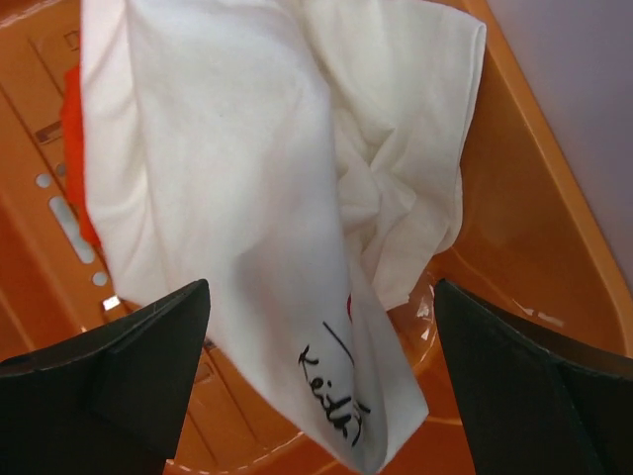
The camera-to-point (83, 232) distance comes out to 0.256 m.
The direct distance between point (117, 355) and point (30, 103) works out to 0.259 m.
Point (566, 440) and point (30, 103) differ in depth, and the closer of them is point (566, 440).
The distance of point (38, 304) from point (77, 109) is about 0.123 m.
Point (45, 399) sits 0.062 m from the camera.
